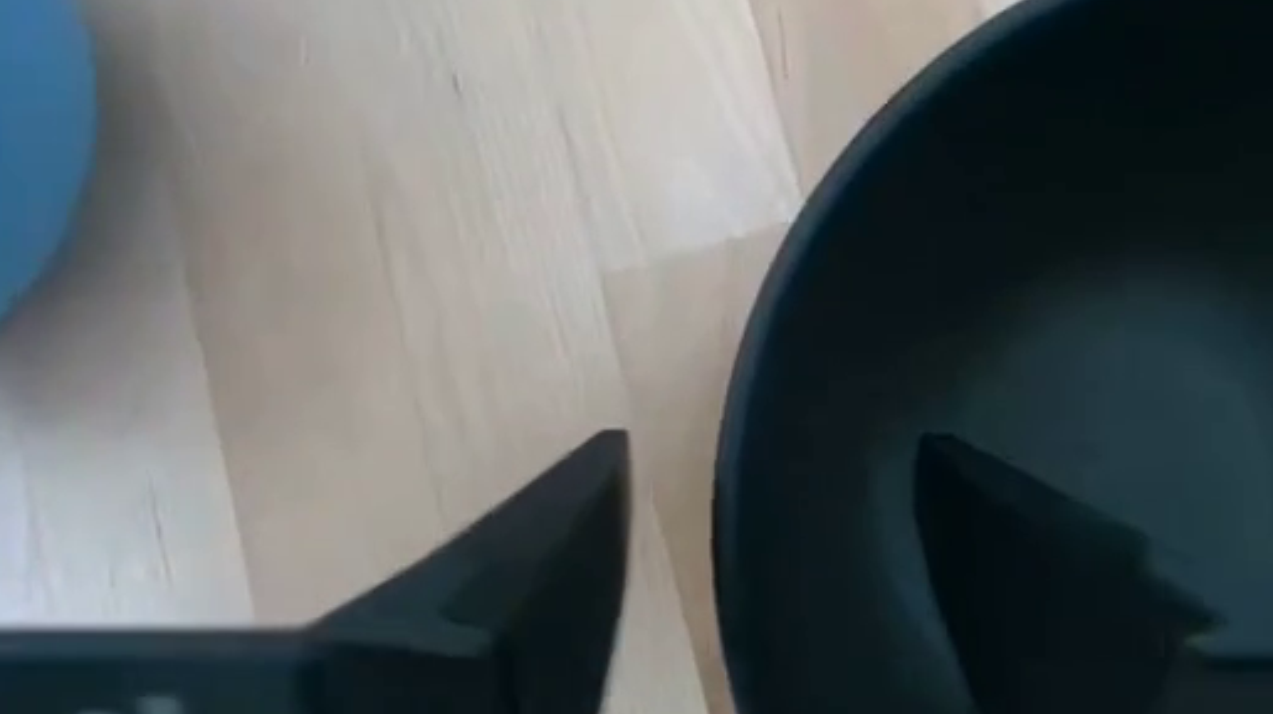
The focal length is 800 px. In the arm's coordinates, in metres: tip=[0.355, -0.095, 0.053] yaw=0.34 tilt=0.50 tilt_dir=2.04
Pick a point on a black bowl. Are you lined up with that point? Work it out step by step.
Black bowl: pixel (1125, 275)
Where the gripper would land: (765, 482)
Offset right in the picture: about 0.070 m
Offset up in the picture: about 0.038 m
Picture right, in the arm's axes = (cos(yaw), sin(yaw)) = (cos(0.34), sin(0.34)) = (0.943, 0.333)
Picture up, in the arm's axes = (-sin(yaw), cos(yaw)) = (-0.333, 0.943)
Move = offset right * picture right + offset up * picture up = 0.070 * (0.943, 0.333) + 0.038 * (-0.333, 0.943) = (0.053, 0.059) m
New position = tip + move = (0.355, -0.095) + (0.053, 0.059) = (0.408, -0.036) m
Distance to move = sqrt(0.053^2 + 0.059^2) = 0.079 m
Lined up (within 0.02 m)? 0.079 >= 0.02, so no
